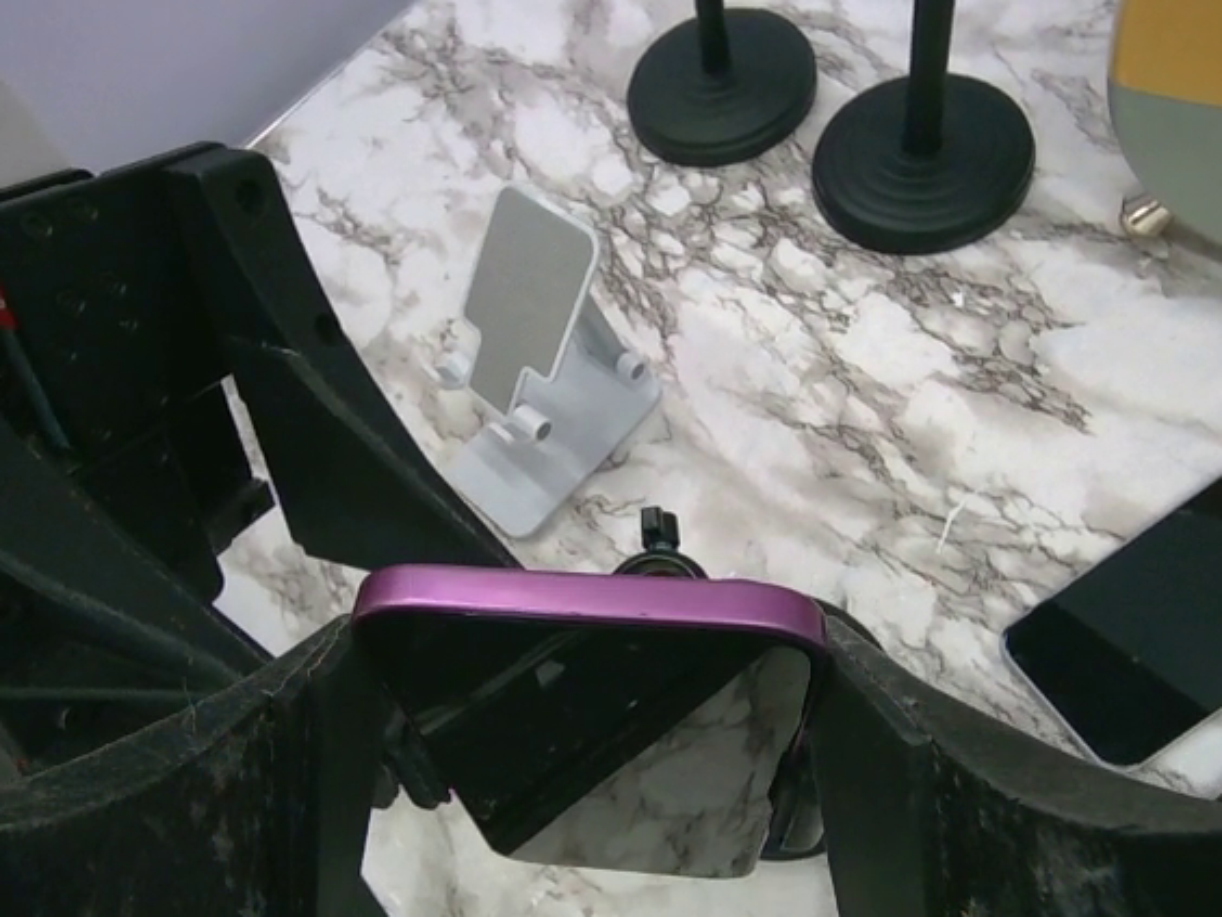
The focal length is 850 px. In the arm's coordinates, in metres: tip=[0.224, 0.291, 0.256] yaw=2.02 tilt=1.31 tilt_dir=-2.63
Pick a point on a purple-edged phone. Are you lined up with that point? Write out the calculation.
Purple-edged phone: at (607, 720)
Going straight down, the gripper lands at: (593, 637)
Offset right in the picture ~ 0.004 m
Offset up in the picture ~ -0.015 m
Picture right, in the arm's axes = (cos(yaw), sin(yaw)) = (cos(2.02), sin(2.02)) = (-0.434, 0.901)
Picture up, in the arm's axes = (-sin(yaw), cos(yaw)) = (-0.901, -0.434)
Move = offset right * picture right + offset up * picture up = 0.004 * (-0.434, 0.901) + (-0.015) * (-0.901, -0.434) = (0.012, 0.010) m
Target = tip + move = (0.224, 0.291) + (0.012, 0.010) = (0.236, 0.301) m
Length of the move = sqrt(0.012**2 + 0.010**2) = 0.016 m
Lined up (within 0.02 m)? 0.016 < 0.02, so yes
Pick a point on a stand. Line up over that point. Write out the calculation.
Stand: at (926, 163)
Going straight down, the gripper lands at: (593, 637)
Offset right in the picture ~ 0.114 m
Offset up in the picture ~ 0.306 m
Picture right, in the arm's axes = (cos(yaw), sin(yaw)) = (cos(2.02), sin(2.02)) = (-0.434, 0.901)
Picture up, in the arm's axes = (-sin(yaw), cos(yaw)) = (-0.901, -0.434)
Move = offset right * picture right + offset up * picture up = 0.114 * (-0.434, 0.901) + 0.306 * (-0.901, -0.434) = (-0.325, -0.030) m
Target = tip + move = (0.224, 0.291) + (-0.325, -0.030) = (-0.101, 0.261) m
Length of the move = sqrt((-0.325)**2 + (-0.030)**2) = 0.326 m
Lined up before moving (within 0.02 m)? 0.326 >= 0.02, so no
